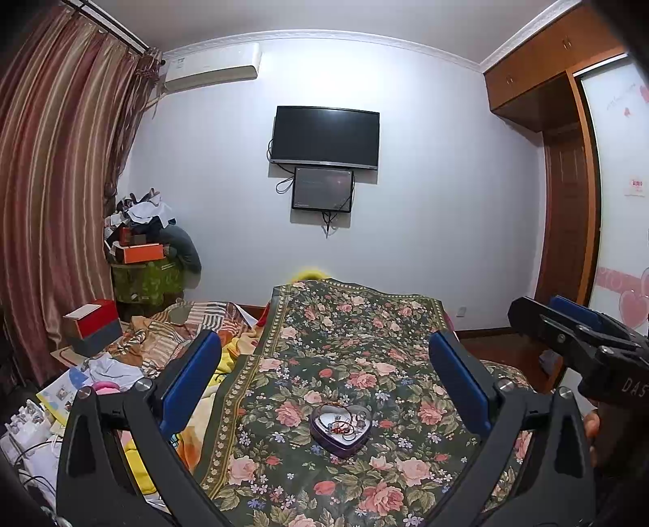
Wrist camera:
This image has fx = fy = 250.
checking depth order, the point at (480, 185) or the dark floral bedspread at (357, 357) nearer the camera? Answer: dark floral bedspread at (357, 357)
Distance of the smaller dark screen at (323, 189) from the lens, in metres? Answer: 1.602
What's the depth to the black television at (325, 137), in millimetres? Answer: 1550
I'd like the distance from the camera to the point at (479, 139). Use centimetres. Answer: 160.0
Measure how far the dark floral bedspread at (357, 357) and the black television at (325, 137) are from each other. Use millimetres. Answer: 1461
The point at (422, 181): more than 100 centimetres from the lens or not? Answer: yes
